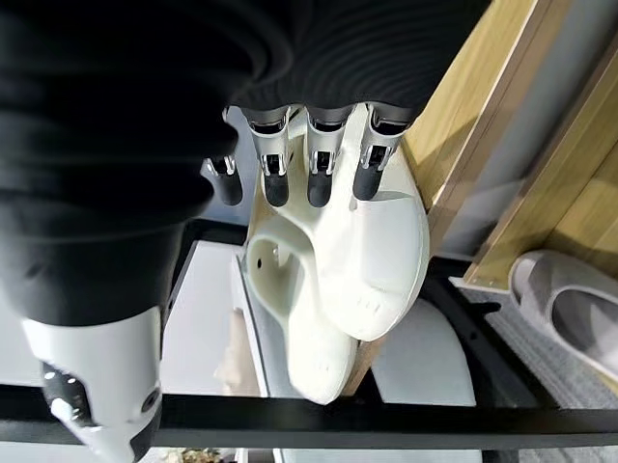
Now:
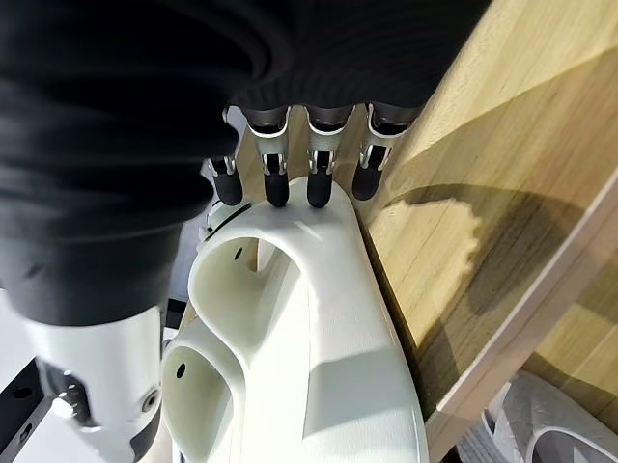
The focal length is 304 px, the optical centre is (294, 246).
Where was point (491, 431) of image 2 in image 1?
[519, 303]
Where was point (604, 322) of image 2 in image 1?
out of view
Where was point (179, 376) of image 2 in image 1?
[259, 266]
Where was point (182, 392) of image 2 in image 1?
[262, 277]
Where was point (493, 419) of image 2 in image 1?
[520, 292]
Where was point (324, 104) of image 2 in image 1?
on the gripper
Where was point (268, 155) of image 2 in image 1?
on the gripper
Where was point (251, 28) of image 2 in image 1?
on the gripper
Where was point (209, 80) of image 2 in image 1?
on the gripper
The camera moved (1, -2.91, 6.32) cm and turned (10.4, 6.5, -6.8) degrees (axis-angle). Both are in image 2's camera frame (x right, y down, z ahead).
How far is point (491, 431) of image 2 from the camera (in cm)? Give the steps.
In image 1: (519, 303)
Lens distortion: small
Without the rotation = (519, 303) rotated by (-10.4, -6.5, 6.8) degrees = (469, 381)
Disparity in y = 381 - 431 = -50 px
Pixels from centre = 381 - 246 = 135 px
Depth = (focal length × move down - pixels from centre × move ahead) / disparity = (304 × (-2.91) - 135 × 6.32) / (-50) = (-884.64 - 853.2) / (-50) = -1737.84 / (-50) = 34.8 cm
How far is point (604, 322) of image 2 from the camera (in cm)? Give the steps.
In image 1: out of view, so can't triangulate
Depth ≈ 30.7 cm
